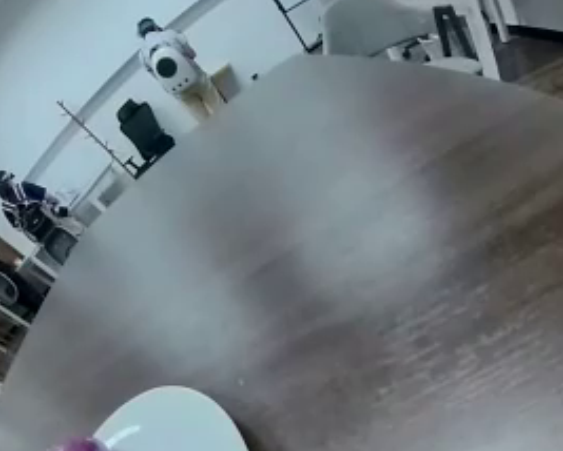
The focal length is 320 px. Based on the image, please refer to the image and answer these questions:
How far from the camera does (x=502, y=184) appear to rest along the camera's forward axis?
0.469 feet

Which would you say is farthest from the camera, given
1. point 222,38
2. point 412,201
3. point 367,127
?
point 222,38

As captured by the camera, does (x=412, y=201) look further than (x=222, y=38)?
No

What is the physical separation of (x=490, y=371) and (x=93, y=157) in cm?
461.9

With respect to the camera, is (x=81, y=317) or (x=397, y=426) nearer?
(x=397, y=426)

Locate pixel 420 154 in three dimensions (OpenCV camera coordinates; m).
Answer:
(0.084, -0.045, 0.196)

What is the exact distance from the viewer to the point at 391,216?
0.170m

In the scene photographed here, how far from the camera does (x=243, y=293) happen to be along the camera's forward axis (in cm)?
19.2

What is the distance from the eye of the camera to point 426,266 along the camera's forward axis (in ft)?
0.437

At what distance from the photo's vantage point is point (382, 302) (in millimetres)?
131

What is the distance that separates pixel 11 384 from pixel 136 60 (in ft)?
13.142

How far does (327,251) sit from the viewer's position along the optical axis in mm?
177

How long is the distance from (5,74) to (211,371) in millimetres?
4909

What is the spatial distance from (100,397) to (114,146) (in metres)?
4.342

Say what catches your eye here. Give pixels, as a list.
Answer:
- plate [176,449]

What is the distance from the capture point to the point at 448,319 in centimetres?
10.9

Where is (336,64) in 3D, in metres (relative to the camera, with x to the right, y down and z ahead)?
(0.082, -0.241, 0.482)

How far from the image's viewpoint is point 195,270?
9.98 inches
